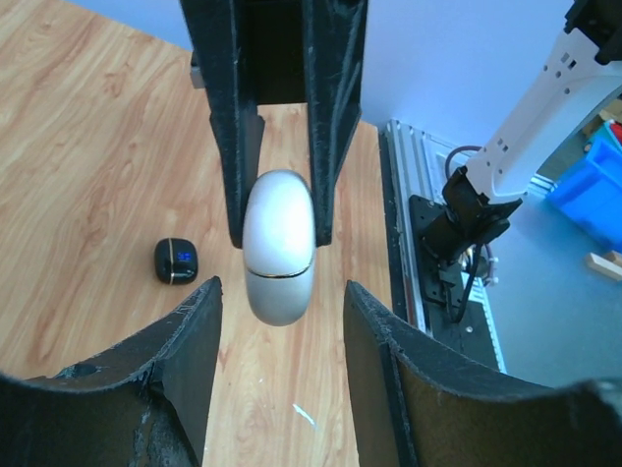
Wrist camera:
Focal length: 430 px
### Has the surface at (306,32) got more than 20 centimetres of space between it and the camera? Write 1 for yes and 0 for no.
0

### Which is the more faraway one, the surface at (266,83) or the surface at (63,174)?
The surface at (63,174)

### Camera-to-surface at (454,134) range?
87.8 centimetres

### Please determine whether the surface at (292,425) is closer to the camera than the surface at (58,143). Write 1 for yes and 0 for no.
1

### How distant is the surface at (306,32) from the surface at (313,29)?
0.3 centimetres

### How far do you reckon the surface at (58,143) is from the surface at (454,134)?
71.4 centimetres

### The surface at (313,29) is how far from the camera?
13.8 centimetres

